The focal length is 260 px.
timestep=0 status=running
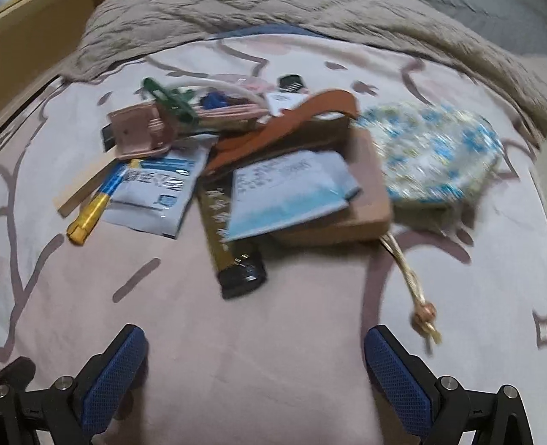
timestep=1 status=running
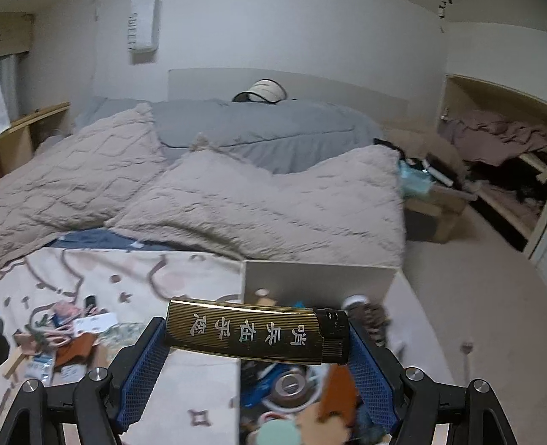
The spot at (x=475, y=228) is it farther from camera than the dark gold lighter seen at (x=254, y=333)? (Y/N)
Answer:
Y.
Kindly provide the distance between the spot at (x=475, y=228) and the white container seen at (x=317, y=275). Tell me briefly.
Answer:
About 873mm apart.
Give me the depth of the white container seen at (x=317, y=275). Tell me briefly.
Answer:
Approximately 400mm.
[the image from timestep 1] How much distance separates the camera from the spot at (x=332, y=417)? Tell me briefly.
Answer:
Looks like 231mm.
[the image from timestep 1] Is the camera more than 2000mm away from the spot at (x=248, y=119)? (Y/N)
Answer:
N.
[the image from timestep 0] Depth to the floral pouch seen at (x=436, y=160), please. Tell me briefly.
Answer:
Estimated at 130mm.
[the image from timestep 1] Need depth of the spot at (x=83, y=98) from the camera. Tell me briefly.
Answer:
Roughly 949mm.
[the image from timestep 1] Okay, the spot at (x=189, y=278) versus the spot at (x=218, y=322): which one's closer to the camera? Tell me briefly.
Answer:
It looks like the spot at (x=218, y=322) is nearer.
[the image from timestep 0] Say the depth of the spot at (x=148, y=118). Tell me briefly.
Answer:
The depth is 162mm.
